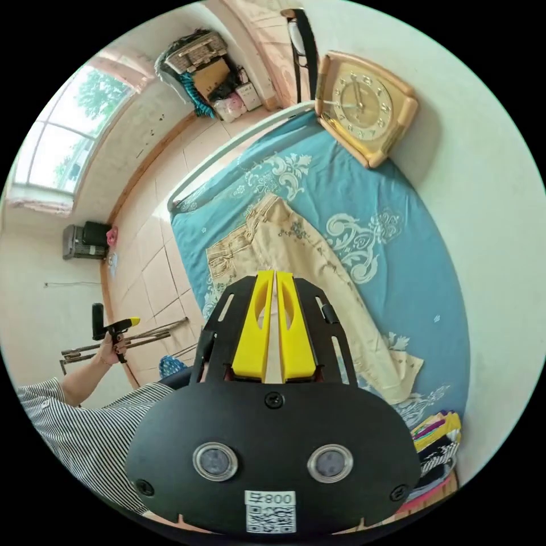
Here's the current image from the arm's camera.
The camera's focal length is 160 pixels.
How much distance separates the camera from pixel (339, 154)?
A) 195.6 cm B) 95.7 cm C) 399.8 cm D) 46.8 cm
D
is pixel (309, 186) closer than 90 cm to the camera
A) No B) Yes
B
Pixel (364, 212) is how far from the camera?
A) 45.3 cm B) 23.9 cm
A
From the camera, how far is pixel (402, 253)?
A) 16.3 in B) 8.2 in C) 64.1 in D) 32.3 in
A
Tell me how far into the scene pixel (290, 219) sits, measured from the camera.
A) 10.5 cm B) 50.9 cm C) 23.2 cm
B
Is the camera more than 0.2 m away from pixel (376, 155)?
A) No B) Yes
B
